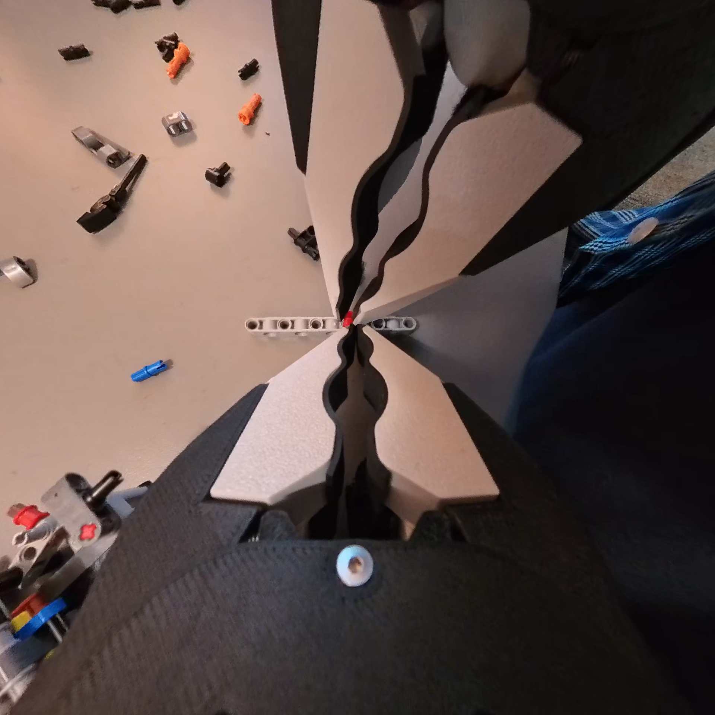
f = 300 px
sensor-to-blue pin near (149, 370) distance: 145 mm.
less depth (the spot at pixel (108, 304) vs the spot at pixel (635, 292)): The spot at pixel (635, 292).
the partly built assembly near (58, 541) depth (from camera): 118 mm.
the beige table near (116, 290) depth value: 161 mm.
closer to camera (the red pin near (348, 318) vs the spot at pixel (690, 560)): The spot at pixel (690, 560).
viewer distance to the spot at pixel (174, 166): 185 mm.
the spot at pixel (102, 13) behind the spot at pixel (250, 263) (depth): 46 mm.
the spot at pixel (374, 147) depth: 79 mm.
